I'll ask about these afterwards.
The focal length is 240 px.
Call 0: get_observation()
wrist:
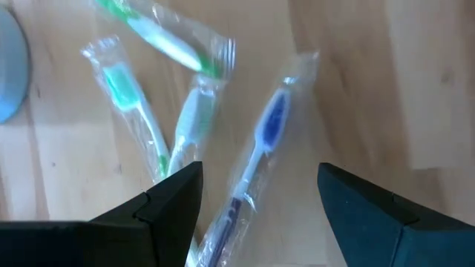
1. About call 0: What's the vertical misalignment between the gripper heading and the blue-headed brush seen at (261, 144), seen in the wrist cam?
0.3 in up
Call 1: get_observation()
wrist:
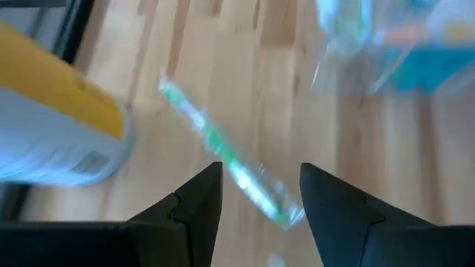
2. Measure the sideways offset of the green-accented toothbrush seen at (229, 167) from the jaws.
0.8 in to the left
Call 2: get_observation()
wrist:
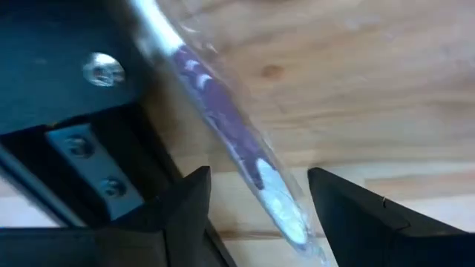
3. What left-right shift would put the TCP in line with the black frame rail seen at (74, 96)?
2.2 in to the left
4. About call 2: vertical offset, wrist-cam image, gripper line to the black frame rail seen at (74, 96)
1.7 in up
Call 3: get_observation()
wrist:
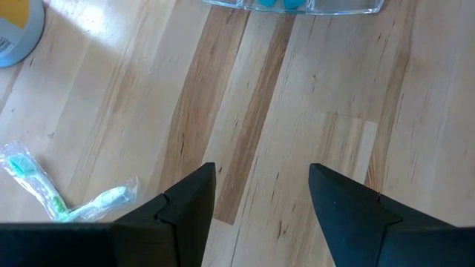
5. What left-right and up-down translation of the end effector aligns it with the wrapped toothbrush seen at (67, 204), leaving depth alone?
7.3 in to the left, then 3.6 in down
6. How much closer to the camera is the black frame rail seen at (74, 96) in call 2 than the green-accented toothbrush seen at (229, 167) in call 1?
6.5 in
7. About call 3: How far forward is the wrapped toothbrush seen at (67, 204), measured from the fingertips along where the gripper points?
4.1 in
